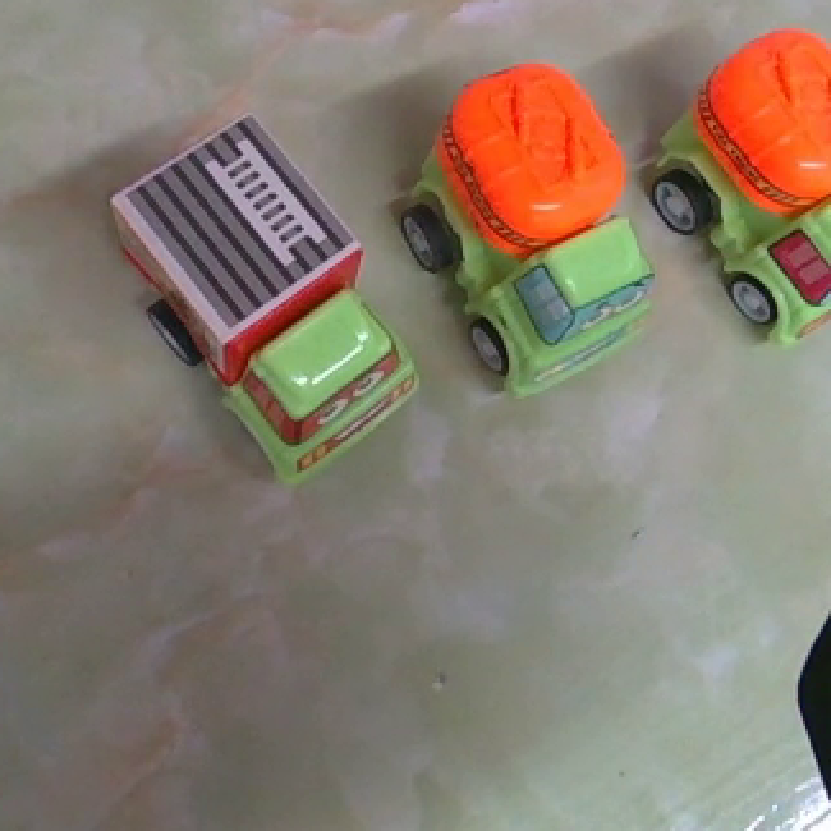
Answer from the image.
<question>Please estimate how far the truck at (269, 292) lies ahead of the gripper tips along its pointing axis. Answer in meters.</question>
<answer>About 0.058 metres</answer>
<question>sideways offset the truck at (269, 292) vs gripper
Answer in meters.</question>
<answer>0.020 metres left</answer>
